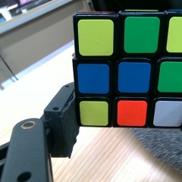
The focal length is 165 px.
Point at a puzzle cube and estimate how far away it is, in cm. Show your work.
Pixel: (134, 74)
Edge pixels: (138, 126), (140, 10)
Span in pixels = √((140 − 138)² + (126 − 10)²) = 116 px
Physical span ≈ 5.8 cm
Distance = focal length × physical span ÷ span in pixels = 165 × 5.8 ÷ 116 = 8.2 cm
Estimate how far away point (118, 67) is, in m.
0.080
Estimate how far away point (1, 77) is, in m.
1.375
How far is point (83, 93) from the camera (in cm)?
8.7
